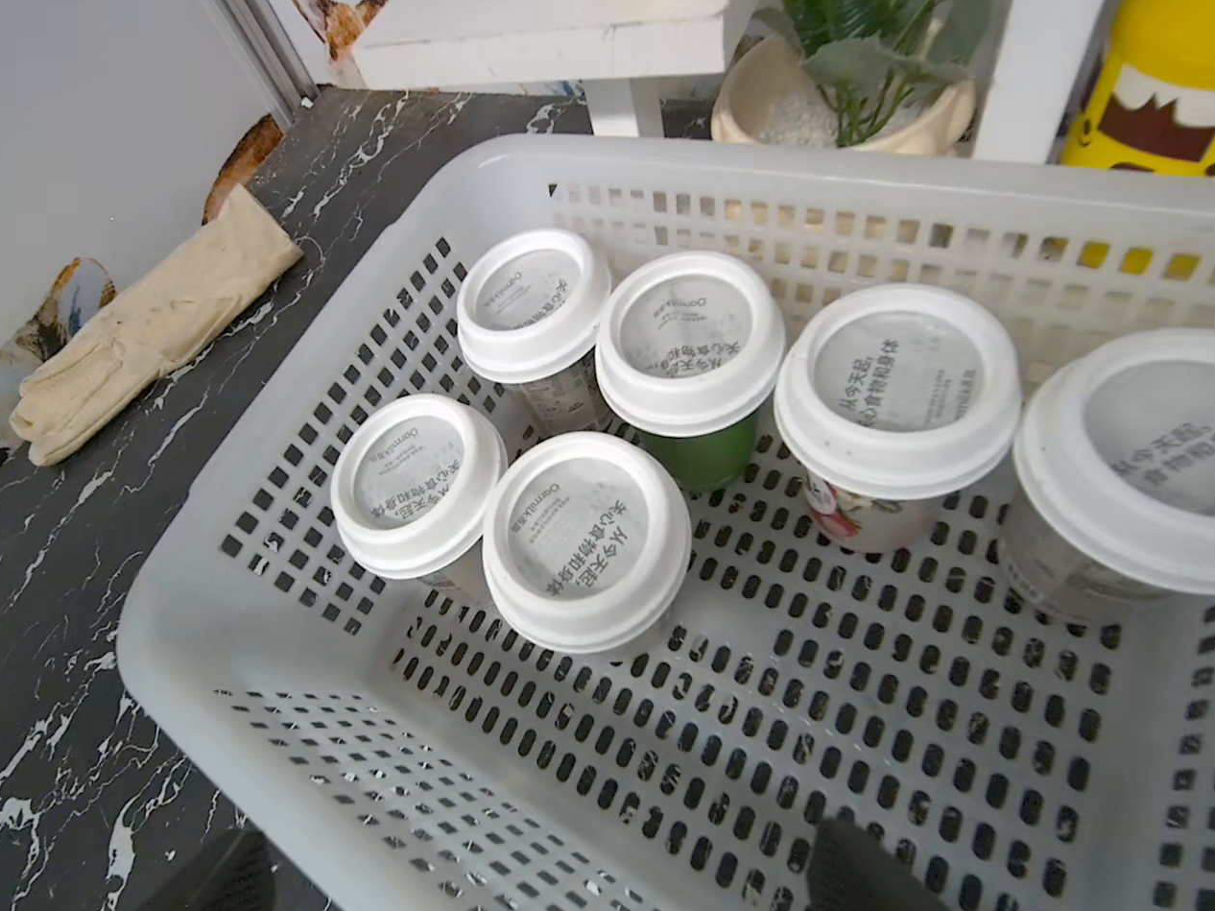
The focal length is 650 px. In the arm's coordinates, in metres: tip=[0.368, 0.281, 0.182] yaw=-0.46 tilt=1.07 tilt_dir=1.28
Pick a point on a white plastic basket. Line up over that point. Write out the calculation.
White plastic basket: at (746, 155)
Where the gripper would land: (676, 908)
Error right in the picture ~ 0.062 m
Error up in the picture ~ 0.227 m
Picture right, in the arm's axes = (cos(yaw), sin(yaw)) = (cos(-0.46), sin(-0.46)) = (0.896, -0.444)
Picture up, in the arm's axes = (-sin(yaw), cos(yaw)) = (0.444, 0.896)
Move = error right * picture right + error up * picture up = 0.062 * (0.896, -0.444) + 0.227 * (0.444, 0.896) = (0.156, 0.176) m
Target = tip + move = (0.368, 0.281) + (0.156, 0.176) = (0.524, 0.457) m
Distance to move = sqrt(0.156**2 + 0.176**2) = 0.235 m
Lined up to begin with (within 0.02 m)? 0.235 >= 0.02, so no
